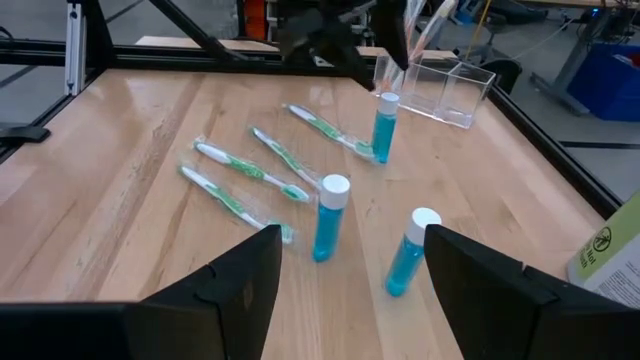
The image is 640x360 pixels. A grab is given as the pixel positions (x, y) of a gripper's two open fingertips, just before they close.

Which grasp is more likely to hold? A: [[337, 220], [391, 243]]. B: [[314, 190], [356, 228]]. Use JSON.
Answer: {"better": "B", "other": "finger_hits_object"}

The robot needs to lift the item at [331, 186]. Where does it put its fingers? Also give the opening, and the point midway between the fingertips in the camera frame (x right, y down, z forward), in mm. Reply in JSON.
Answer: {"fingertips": [[314, 186], [356, 234]], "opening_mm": 66, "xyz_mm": [10, 24, 281]}

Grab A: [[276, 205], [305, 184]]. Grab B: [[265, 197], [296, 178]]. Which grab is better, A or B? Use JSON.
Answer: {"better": "A", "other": "slips"}

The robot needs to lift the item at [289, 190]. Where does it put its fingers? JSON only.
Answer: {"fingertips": [[284, 204], [303, 187]]}

